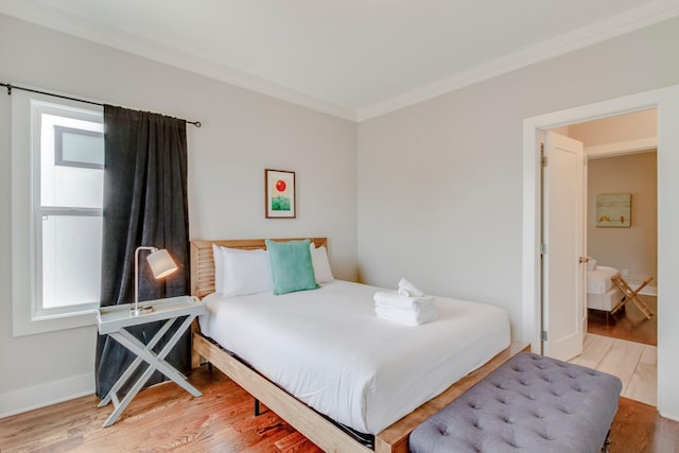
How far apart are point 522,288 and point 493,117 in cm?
152

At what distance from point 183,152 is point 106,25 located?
99cm

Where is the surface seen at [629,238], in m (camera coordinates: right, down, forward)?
(5.23, 0.21, 5.93)

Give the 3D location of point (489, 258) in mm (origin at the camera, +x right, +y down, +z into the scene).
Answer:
(1375, 292, 3018)

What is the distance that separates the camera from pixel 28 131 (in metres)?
2.21

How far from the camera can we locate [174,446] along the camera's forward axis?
1887mm

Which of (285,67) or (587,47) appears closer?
(587,47)

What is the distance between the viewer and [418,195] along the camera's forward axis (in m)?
3.60

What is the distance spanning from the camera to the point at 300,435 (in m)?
1.97

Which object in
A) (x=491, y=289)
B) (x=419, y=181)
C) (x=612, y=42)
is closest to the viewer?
(x=612, y=42)

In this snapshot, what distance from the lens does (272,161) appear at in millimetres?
3469

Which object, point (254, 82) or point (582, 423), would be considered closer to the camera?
point (582, 423)

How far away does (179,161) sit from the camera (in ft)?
9.05

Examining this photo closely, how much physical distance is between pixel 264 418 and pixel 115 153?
218 cm

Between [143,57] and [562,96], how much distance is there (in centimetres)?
333

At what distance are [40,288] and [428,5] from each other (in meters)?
3.28

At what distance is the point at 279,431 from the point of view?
2.02m

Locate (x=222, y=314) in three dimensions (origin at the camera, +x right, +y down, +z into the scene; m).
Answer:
(-0.88, 0.66, 2.47)

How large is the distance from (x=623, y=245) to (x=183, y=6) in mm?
7506

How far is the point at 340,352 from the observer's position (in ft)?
5.26

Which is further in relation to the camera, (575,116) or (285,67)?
(285,67)

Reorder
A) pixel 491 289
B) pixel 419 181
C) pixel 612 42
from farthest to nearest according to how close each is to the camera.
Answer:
pixel 419 181 > pixel 491 289 > pixel 612 42

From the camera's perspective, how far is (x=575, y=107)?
250cm
